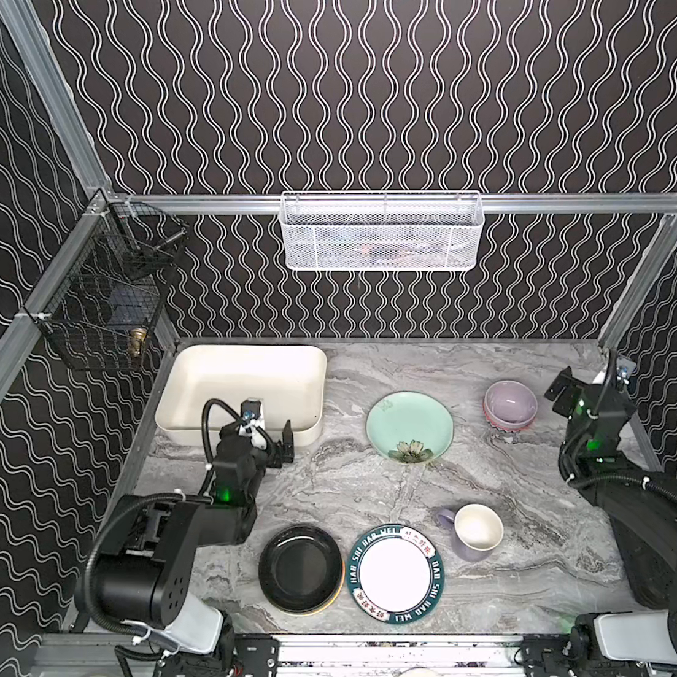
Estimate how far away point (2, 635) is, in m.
0.69
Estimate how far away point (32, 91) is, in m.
0.76
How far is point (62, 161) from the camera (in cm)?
84.3
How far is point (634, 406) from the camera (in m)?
0.78
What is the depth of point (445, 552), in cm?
87.8
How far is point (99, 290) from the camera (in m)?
0.95
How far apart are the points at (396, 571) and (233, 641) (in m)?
0.31
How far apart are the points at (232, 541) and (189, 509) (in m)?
0.19
